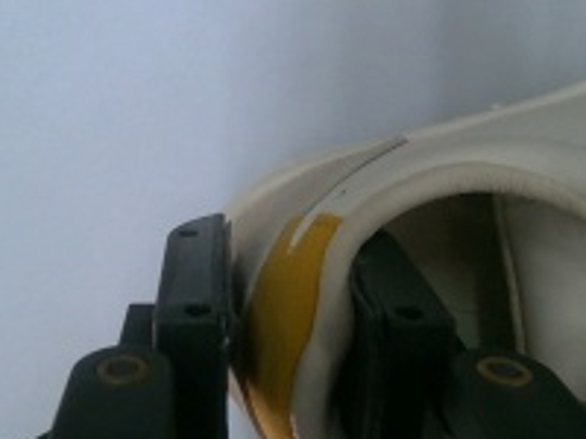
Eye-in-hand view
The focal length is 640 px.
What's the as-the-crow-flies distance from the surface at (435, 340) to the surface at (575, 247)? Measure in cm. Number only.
3.6
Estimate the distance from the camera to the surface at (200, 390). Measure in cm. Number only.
7.5
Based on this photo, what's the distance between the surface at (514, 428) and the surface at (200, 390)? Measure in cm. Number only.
3.4
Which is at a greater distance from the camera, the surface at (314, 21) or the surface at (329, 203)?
surface at (314, 21)
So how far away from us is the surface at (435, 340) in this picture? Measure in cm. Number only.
7.5
